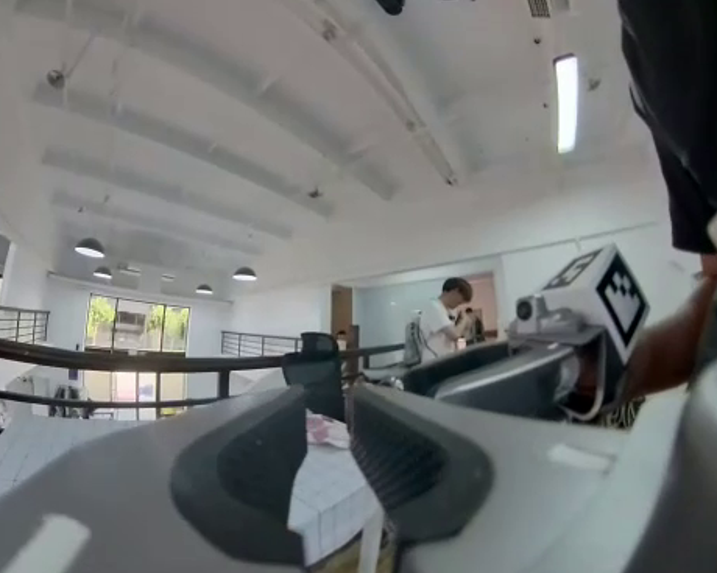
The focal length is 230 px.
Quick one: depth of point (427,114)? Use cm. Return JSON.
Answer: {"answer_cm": 222.3}
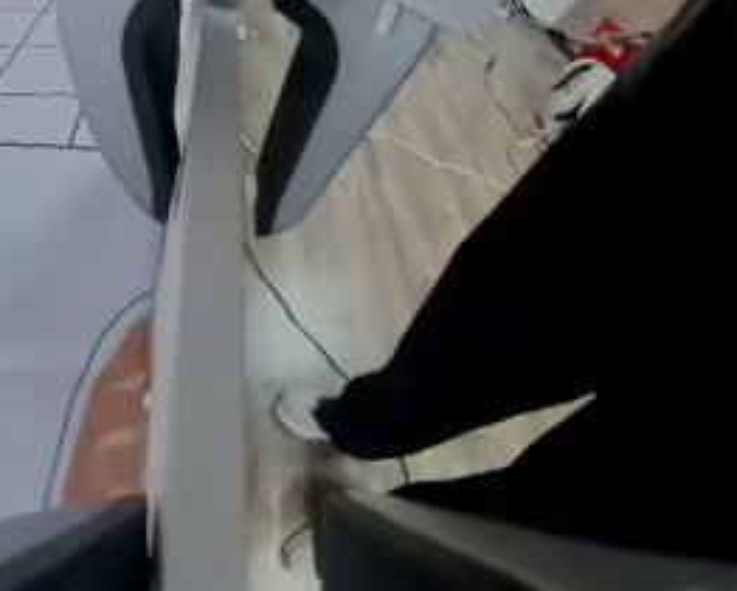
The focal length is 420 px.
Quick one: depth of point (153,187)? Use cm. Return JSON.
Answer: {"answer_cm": 12.9}
